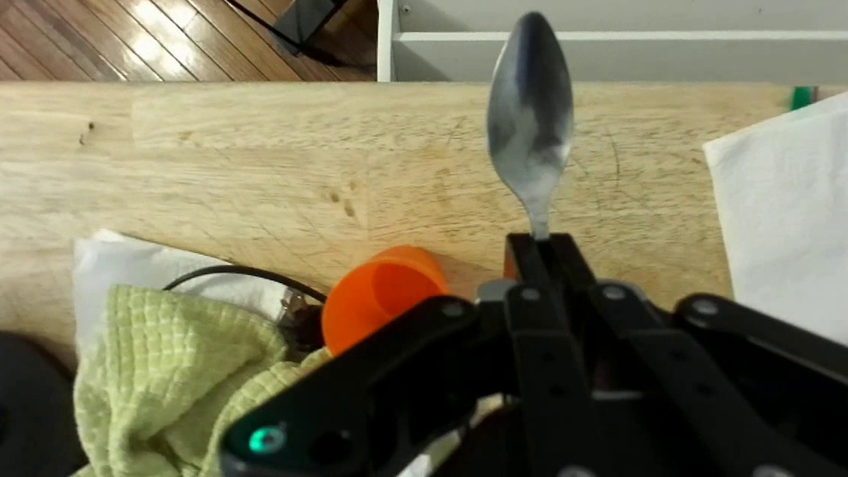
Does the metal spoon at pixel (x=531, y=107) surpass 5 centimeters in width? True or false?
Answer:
False
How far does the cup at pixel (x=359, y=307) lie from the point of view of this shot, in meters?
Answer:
0.342 meters
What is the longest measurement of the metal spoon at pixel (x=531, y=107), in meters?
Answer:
0.062 meters
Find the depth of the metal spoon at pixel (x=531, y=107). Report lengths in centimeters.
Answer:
15.2 centimeters
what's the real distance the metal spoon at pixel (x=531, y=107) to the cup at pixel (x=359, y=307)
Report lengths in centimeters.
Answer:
22.2 centimeters
